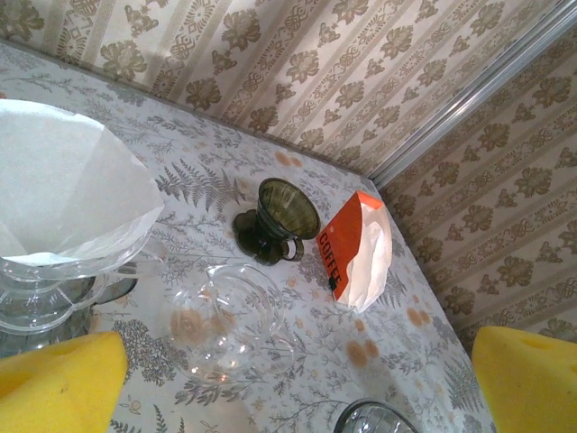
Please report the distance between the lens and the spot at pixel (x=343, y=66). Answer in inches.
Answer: 27.4 inches
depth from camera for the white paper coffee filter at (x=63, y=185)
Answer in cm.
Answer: 22.5 centimeters
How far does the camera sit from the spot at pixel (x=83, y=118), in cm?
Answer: 21.5 centimeters
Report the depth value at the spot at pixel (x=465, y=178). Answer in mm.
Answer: 844 millimeters
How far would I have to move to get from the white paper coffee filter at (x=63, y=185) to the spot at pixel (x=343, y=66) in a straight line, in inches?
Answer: 23.7 inches
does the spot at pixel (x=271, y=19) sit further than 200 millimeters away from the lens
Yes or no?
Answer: yes
